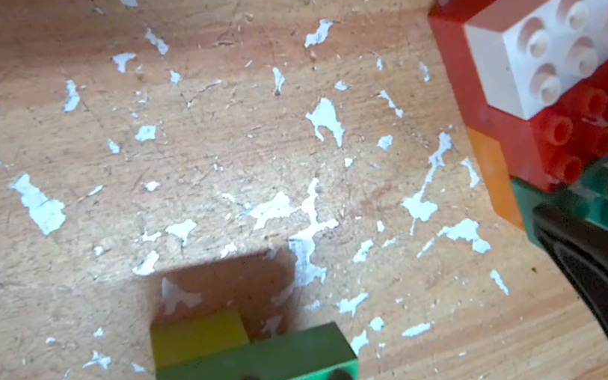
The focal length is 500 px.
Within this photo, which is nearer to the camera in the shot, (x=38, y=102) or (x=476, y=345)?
(x=38, y=102)

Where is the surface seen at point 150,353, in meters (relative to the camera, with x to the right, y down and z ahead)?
(-0.055, 0.054, 0.189)

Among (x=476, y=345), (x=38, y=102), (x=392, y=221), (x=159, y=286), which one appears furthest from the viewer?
(x=476, y=345)

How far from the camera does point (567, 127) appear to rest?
17.3cm

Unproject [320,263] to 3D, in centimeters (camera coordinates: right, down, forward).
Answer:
(0.6, 2.6, 20.4)

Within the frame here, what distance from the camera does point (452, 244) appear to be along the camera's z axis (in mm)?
229

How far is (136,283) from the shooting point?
17.6 centimetres

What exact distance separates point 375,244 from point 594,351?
176 millimetres

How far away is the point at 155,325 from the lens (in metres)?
0.185

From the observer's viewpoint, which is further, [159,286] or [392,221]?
[392,221]

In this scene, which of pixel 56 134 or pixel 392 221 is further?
pixel 392 221

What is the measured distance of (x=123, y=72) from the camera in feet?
0.484

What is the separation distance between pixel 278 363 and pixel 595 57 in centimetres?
14.1

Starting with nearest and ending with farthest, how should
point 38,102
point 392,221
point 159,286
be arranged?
point 38,102
point 159,286
point 392,221

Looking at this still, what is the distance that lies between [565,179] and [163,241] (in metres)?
0.142

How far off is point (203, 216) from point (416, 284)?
103mm

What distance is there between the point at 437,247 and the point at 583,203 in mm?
61

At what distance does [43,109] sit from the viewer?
0.470 ft

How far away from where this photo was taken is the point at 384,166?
0.199 meters

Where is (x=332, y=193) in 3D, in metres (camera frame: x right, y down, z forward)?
(0.011, 0.000, 0.194)

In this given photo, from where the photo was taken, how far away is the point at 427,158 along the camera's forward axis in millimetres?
205

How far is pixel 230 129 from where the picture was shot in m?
0.168

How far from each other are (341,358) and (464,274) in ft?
0.294
